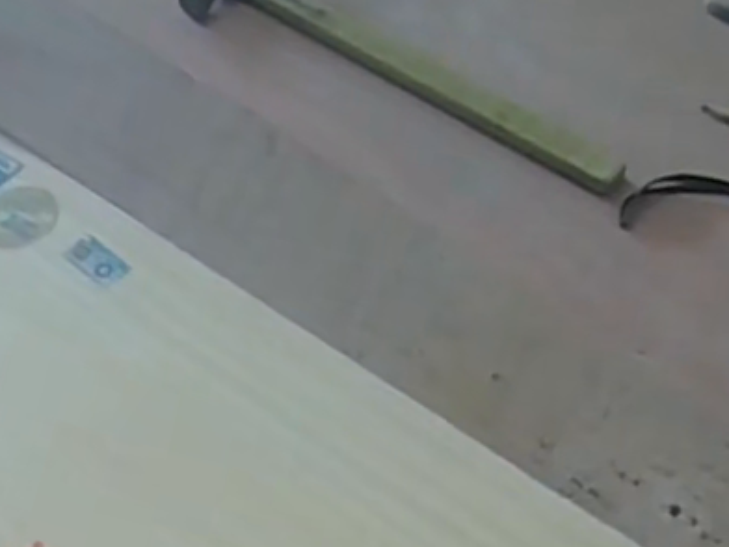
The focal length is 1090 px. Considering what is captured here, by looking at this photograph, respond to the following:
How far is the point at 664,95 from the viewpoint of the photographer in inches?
32.40

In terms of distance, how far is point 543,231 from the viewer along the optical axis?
0.739m

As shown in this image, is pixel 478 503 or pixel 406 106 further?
pixel 406 106

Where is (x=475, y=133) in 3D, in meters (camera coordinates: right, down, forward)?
(0.079, -0.100, 0.787)

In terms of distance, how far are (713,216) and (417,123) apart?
217 mm

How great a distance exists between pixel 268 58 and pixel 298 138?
0.094 m

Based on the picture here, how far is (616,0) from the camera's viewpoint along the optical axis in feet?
2.838

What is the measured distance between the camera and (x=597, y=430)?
2.115 ft

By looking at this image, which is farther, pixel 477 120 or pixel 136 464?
pixel 477 120

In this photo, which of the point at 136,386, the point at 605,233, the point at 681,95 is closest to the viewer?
the point at 136,386

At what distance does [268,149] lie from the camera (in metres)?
0.782

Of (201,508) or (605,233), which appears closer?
(201,508)

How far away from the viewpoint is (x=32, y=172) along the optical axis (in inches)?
30.76

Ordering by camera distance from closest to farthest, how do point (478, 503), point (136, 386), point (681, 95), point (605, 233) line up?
point (478, 503) < point (136, 386) < point (605, 233) < point (681, 95)

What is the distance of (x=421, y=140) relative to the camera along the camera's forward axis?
2.553ft

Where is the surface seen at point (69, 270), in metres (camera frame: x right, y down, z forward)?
(-0.193, -0.002, 0.718)

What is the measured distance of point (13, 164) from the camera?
789 mm

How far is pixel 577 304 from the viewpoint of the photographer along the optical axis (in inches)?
27.91

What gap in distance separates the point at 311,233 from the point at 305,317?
6.8cm

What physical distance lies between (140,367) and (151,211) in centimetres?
13.7

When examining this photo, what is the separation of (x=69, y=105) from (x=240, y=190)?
157mm

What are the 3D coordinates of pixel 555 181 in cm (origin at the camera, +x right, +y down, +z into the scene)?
(13.3, -6.4, 76.8)

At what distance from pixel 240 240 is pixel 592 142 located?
262mm
